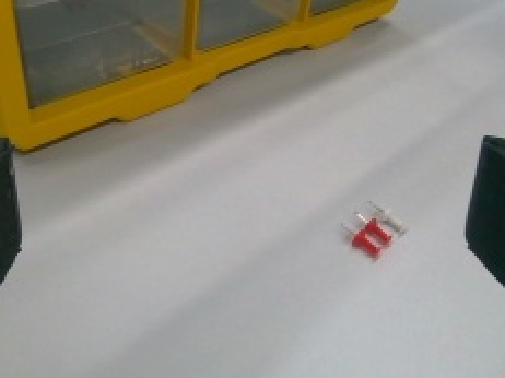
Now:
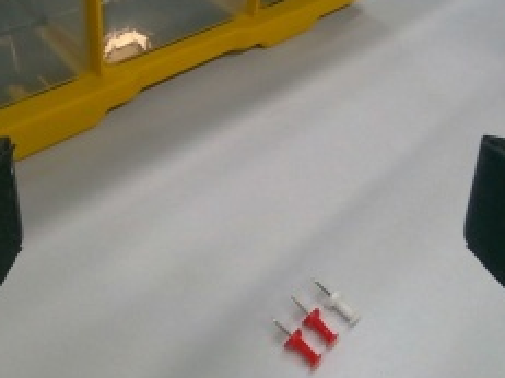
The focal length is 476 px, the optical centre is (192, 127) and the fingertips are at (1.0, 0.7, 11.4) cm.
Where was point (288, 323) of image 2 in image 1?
[353, 229]
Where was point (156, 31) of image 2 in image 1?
[230, 29]
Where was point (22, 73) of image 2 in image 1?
[126, 57]
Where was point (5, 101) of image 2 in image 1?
[117, 76]
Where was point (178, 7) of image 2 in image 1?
[239, 16]
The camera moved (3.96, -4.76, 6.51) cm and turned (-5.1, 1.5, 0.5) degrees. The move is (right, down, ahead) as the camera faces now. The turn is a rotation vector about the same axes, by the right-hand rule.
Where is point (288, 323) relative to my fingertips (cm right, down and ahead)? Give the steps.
In image 1: (353, 229)
Lens distortion: small
With the camera's turn undone = (353, 229) rotated by (5.1, -1.5, -0.5) degrees = (338, 183)
Disparity in y = 183 - 323 = -140 px
Pixels from centre = 183 - 127 = 56 px
Depth = (focal length × move down - pixels from centre × move ahead) / disparity = (476 × (-4.76) - 56 × 6.51) / (-140) = (-2265.76 - 364.56) / (-140) = -2630.32 / (-140) = 18.8 cm
Right of the camera = (x - centre x) × depth / focal length = (288 - 192) × 18.8 / 476 = 3.8 cm
Down from the camera = (y - centre y) × depth / focal length = (323 - 127) × 18.8 / 476 = 7.7 cm
From the fingertips = (right, down, depth) - fingertips = (3.8, 7.7, 18.8) - (1.0, 0.7, 11.4) = (2.8, 7.0, 7.4) cm
Is that point where the fingertips would close? no
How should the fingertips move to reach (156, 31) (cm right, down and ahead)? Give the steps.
In image 1: (230, 29)
Lens distortion: small
With the camera's turn undone = (230, 29) rotated by (5.1, -1.5, -0.5) degrees = (217, -16)
Disparity in x = 217 - 156 = 61 px
Pixels from centre = 217 - 192 = 25 px
Depth = (focal length × move right - pixels from centre × move ahead) / disparity = (476 × 3.96 - 25 × 6.51) / 61 = (1884.96 - 162.75) / 61 = 1722.21 / 61 = 28.2 cm
Right of the camera = (x - centre x) × depth / focal length = (156 - 192) × 28.2 / 476 = -2.1 cm
Down from the camera = (y - centre y) × depth / focal length = (31 - 127) × 28.2 / 476 = -5.7 cm
From the fingertips = (right, down, depth) - fingertips = (-2.1, -5.7, 28.2) - (1.0, 0.7, 11.4) = (-3.1, -6.4, 16.8) cm
Is that point where the fingertips would close? no
